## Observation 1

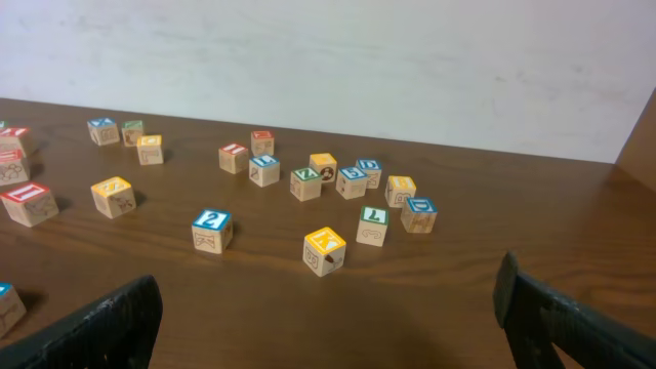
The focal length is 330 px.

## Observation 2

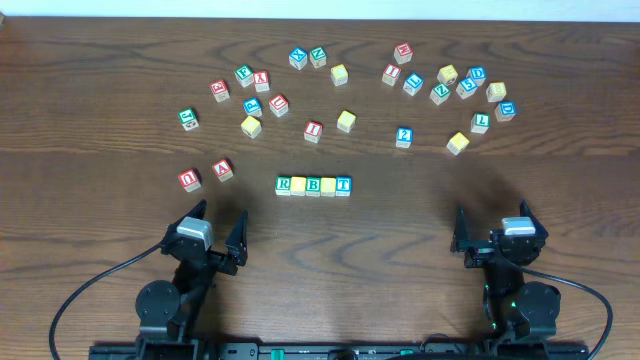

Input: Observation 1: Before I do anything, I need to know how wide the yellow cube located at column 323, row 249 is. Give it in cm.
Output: 4.6
